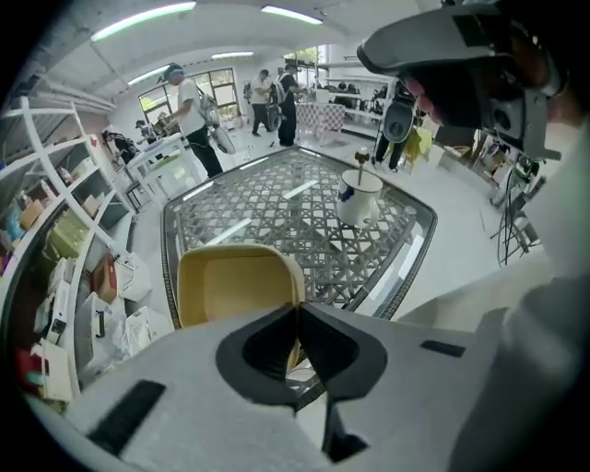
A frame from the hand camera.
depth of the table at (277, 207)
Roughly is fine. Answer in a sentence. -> The camera sees the table at (277, 207) at a depth of 0.34 meters.
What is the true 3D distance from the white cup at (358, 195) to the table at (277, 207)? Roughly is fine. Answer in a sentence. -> Measured point to point, the white cup at (358, 195) and the table at (277, 207) are 0.19 meters apart.
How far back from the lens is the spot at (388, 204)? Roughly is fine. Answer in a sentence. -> The spot at (388, 204) sits 0.32 meters from the camera.
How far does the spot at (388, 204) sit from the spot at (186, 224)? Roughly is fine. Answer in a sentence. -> The distance of the spot at (186, 224) from the spot at (388, 204) is about 0.54 meters.
